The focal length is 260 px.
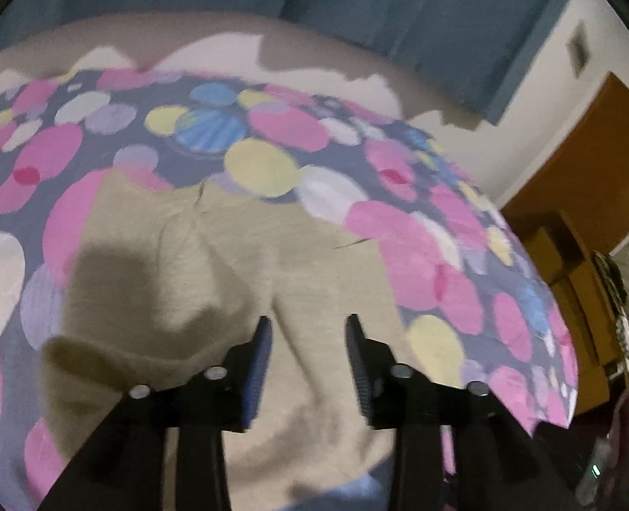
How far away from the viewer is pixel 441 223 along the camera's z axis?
415 millimetres

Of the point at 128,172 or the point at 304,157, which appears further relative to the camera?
the point at 304,157

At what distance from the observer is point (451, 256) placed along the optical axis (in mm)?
371

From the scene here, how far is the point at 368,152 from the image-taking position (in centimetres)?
45.2

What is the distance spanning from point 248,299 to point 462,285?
0.31m

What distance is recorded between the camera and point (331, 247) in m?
0.27

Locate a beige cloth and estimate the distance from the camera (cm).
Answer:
(230, 270), 21.6 cm

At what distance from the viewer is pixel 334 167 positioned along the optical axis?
1.242 ft

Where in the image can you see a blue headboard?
(392,5)

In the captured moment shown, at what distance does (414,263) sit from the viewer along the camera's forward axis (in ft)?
1.06

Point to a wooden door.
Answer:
(583, 151)

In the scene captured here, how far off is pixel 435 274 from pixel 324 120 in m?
0.35

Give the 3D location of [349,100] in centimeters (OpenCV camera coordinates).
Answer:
(10.1, -43.7, 63.7)

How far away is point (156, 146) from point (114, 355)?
0.830ft

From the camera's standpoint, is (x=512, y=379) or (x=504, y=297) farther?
(x=504, y=297)

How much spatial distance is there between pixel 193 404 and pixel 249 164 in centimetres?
29.8

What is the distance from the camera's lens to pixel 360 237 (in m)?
0.31

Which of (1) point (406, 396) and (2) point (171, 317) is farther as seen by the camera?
(2) point (171, 317)

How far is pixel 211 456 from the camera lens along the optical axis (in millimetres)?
44

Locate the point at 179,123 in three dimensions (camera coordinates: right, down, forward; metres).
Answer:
(-0.192, -0.190, 0.299)
